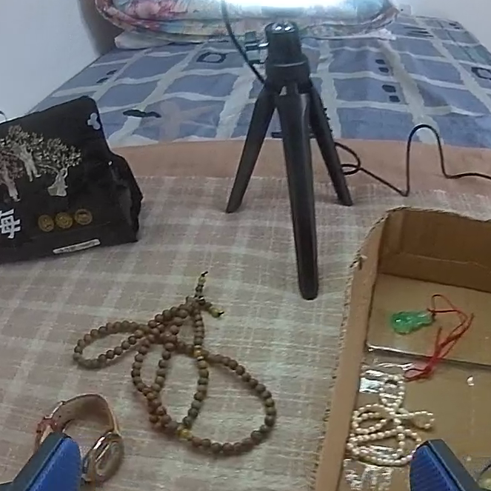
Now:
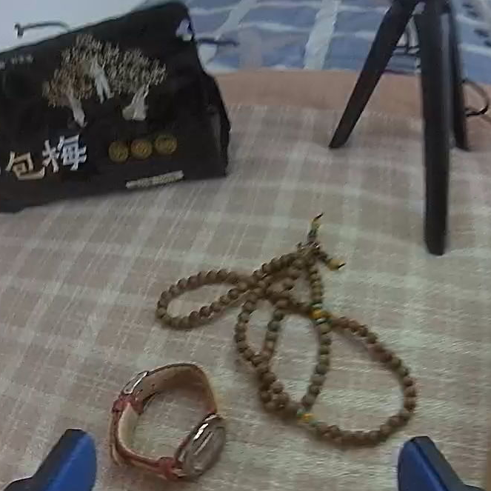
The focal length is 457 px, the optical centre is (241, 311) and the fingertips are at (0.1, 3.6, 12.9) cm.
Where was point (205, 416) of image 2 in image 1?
[104, 434]
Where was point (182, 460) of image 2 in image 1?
[86, 467]
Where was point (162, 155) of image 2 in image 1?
[80, 225]
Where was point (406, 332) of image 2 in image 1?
[272, 364]
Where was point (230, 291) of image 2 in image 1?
[129, 337]
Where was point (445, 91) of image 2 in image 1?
[307, 160]
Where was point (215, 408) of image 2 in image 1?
[114, 429]
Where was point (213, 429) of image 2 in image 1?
[110, 443]
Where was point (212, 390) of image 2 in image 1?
[113, 415]
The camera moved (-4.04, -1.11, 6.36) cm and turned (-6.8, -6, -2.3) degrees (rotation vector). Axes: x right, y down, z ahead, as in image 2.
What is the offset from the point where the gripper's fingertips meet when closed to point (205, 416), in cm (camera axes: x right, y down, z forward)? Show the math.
Match in image 1: (104, 434)
Lens distortion: too large to triangulate
Depth: about 23.5 cm
Right of the camera = (x - centre x) * depth / focal length = (205 - 241) * 23.5 / 457 = -1.9 cm
Down from the camera = (y - centre y) * depth / focal length = (416 - 311) * 23.5 / 457 = 5.4 cm
From the fingertips = (right, down, depth) - fingertips = (-1.9, 5.4, 23.5) - (0.1, 3.6, 12.9) = (-2.0, 1.8, 10.6) cm
Between the fingers? no
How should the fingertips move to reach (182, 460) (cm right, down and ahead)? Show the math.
Match in image 1: (86, 467)
Lens distortion: too large to triangulate
Depth: about 20.2 cm
Right of the camera: about -2.7 cm
Down from the camera: about 6.9 cm
From the fingertips = (right, down, depth) - fingertips = (-2.7, 6.9, 20.2) - (0.1, 3.6, 12.9) = (-2.8, 3.3, 7.3) cm
Between the fingers? no
